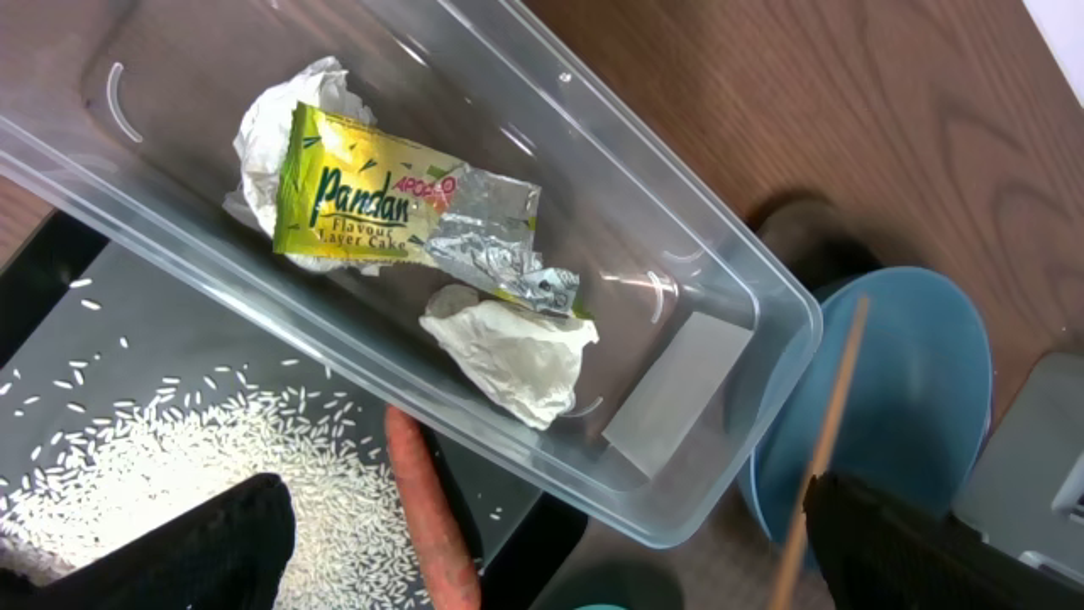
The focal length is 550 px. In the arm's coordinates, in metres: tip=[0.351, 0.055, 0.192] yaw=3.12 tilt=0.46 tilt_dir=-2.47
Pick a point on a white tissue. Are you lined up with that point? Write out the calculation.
White tissue: pixel (514, 346)
Where the gripper would land: (403, 311)
Error right in the picture ≈ 0.046 m
Error up in the picture ≈ -0.014 m
Picture right, in the arm's axes = (cos(yaw), sin(yaw)) = (cos(3.12), sin(3.12)) = (-1.000, 0.022)
Picture up, in the arm's axes = (-sin(yaw), cos(yaw)) = (-0.022, -1.000)
Move = error right × picture right + error up × picture up = 0.046 × (-1.000, 0.022) + (-0.014) × (-0.022, -1.000) = (-0.046, 0.015) m
Target = tip + move = (0.351, 0.055) + (-0.046, 0.015) = (0.305, 0.070) m
Distance to move = √((-0.046)² + 0.015²) = 0.048 m
Lined up (within 0.02 m)? 0.048 ≥ 0.02, so no
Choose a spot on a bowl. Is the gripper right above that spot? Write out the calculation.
Bowl: pixel (917, 415)
Where the gripper would land: (403, 311)
Error right in the picture ≈ 0.360 m
Error up in the picture ≈ -0.096 m
Picture right, in the arm's axes = (cos(yaw), sin(yaw)) = (cos(3.12), sin(3.12)) = (-1.000, 0.022)
Picture up, in the arm's axes = (-sin(yaw), cos(yaw)) = (-0.022, -1.000)
Move = error right × picture right + error up × picture up = 0.360 × (-1.000, 0.022) + (-0.096) × (-0.022, -1.000) = (-0.358, 0.104) m
Target = tip + move = (0.351, 0.055) + (-0.358, 0.104) = (-0.007, 0.159) m
Distance to move = √((-0.358)² + 0.104²) = 0.373 m
Lined up (within 0.02 m)? 0.373 ≥ 0.02, so no
